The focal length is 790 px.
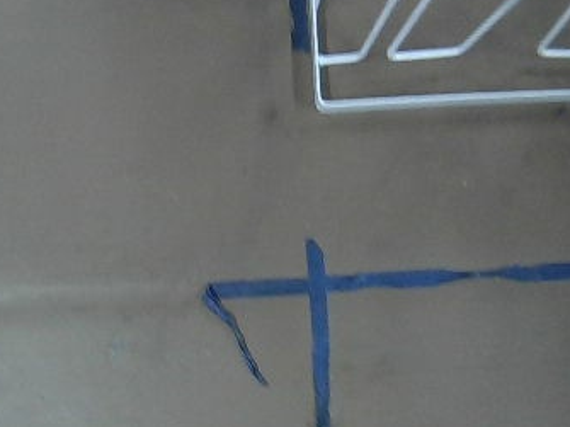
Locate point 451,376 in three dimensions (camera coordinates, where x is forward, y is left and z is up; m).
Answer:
(0.458, -0.095, -0.093)

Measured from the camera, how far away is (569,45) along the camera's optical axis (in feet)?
1.60

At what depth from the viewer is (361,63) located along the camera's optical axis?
0.48 m

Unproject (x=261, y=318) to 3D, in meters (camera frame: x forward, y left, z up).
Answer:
(0.455, 0.014, -0.061)

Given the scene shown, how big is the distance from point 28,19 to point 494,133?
0.924ft

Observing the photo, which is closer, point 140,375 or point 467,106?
point 140,375

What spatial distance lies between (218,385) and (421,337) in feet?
0.39

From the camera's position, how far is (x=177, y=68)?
47.2cm

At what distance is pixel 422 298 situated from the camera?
1.518ft

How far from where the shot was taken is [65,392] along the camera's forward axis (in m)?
0.44

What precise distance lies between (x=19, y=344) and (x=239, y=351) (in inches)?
5.04

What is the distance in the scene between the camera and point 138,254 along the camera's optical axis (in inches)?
17.92

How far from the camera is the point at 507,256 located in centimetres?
47.0

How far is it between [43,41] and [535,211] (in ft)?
1.00

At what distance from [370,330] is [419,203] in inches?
3.11

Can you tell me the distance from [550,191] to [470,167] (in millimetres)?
47

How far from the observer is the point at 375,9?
0.48 m

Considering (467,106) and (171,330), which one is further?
(467,106)

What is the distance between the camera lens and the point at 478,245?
1.540ft

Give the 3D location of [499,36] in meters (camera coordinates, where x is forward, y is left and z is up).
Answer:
(0.487, -0.123, 0.101)
